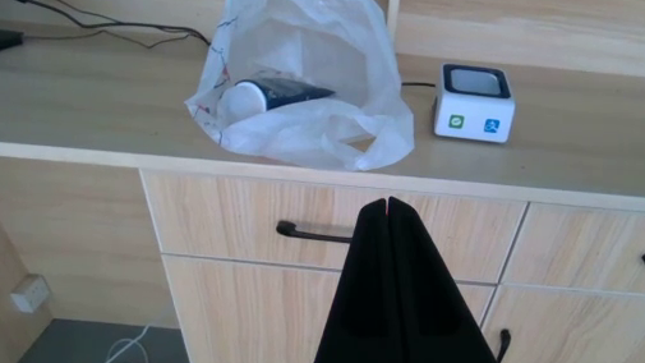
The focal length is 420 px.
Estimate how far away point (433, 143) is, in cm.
53.8
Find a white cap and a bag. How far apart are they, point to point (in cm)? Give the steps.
White cap: at (243, 104), depth ≈ 50.8 cm
Bag: at (308, 36), depth ≈ 64.9 cm
Difference across the image ≈ 16.1 cm
Depth difference = 64.9 − 50.8 = 14.1 cm
Distance = √(difference across the image² + depth difference²) = √(16.1² + 14.1²) = 21.4 cm
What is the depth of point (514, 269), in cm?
54.8
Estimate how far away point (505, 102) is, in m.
0.526
